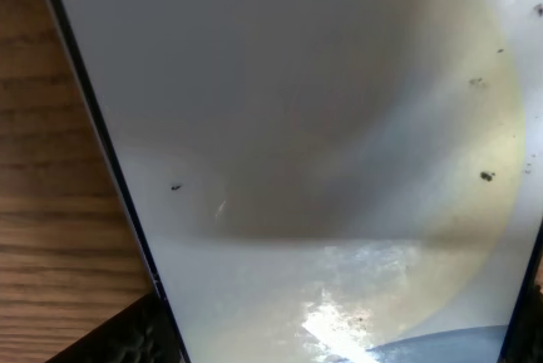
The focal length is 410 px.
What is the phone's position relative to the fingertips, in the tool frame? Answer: Right 0.003 meters, up 0.056 meters and back 0.008 meters.
